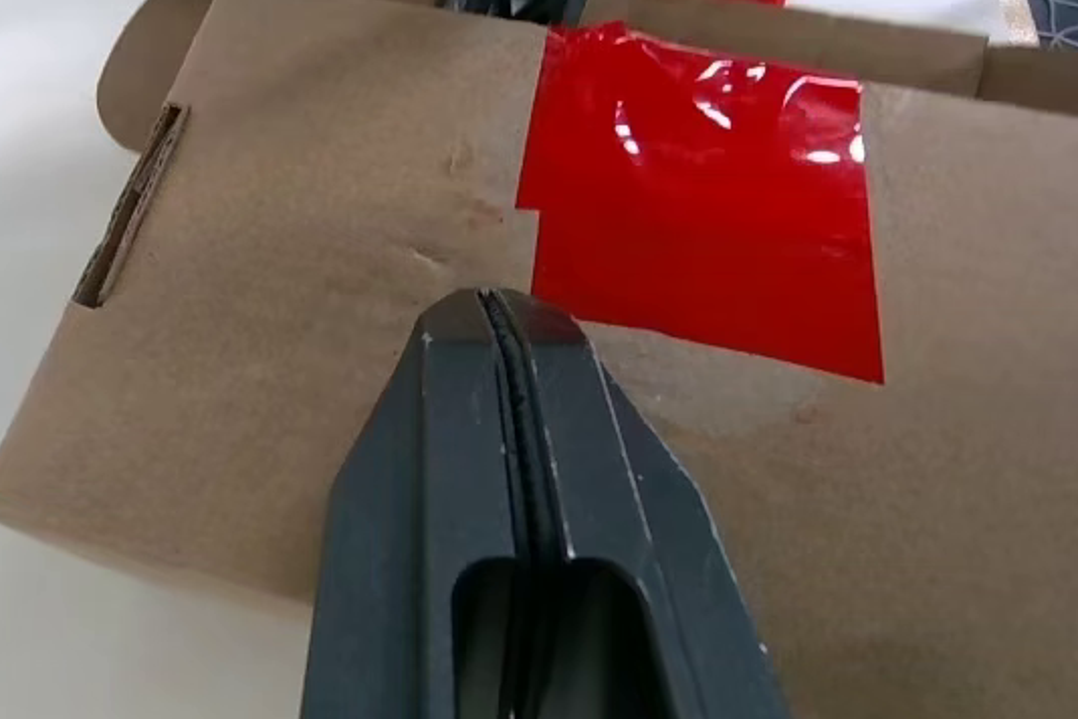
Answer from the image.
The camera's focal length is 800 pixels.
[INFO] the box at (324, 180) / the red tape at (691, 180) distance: 53 millimeters
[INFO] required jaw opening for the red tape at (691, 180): 49 millimeters
